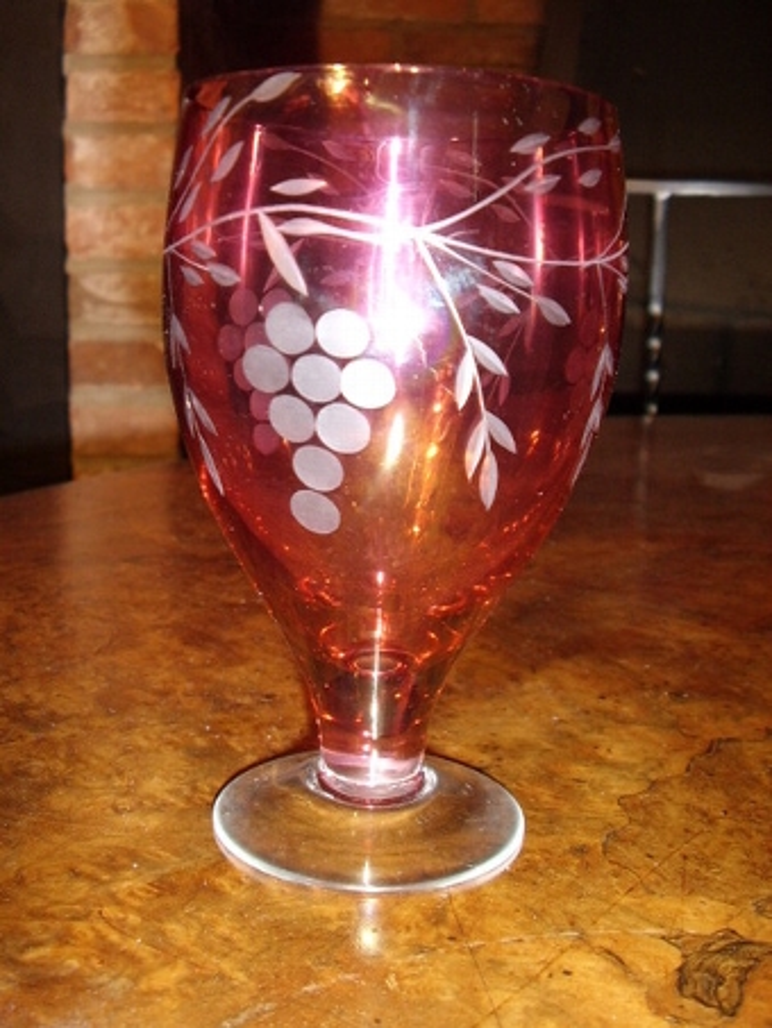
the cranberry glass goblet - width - 7.7 cm
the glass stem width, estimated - 2.2 cm
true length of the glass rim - 7.5 cm
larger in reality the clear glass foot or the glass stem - the clear glass foot
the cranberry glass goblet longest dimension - 15.1 cm
